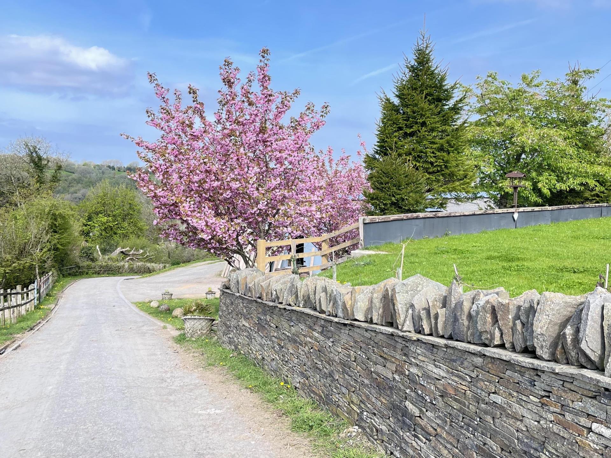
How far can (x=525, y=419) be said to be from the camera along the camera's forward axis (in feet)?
9.96

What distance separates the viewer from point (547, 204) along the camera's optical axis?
26641 mm

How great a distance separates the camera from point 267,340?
7906 millimetres

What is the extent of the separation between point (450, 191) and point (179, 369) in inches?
580

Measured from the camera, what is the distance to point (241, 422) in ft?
19.7

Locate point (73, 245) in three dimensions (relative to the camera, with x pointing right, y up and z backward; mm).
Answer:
(-20421, -1444, -38688)

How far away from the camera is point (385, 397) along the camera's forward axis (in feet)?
15.3

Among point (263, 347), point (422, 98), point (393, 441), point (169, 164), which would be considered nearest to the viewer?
point (393, 441)

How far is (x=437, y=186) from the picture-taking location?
63.7 ft

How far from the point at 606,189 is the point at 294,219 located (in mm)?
22000

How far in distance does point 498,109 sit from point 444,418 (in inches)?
1098

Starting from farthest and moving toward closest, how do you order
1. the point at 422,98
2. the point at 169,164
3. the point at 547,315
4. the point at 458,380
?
1. the point at 422,98
2. the point at 169,164
3. the point at 458,380
4. the point at 547,315

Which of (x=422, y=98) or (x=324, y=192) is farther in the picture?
(x=422, y=98)

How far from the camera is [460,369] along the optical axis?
3605 mm

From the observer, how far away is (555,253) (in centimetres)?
962

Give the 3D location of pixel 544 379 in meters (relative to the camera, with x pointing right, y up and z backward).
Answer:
(1.55, -0.98, -2.86)

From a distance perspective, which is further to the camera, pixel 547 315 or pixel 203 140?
pixel 203 140

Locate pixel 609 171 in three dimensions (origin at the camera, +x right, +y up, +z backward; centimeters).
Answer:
(1668, 317, -2412)

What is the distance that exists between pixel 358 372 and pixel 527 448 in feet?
7.61

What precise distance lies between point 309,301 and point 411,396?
2324mm

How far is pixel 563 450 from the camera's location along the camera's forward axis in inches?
110

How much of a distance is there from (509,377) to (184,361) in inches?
309

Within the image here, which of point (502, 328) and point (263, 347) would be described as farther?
point (263, 347)
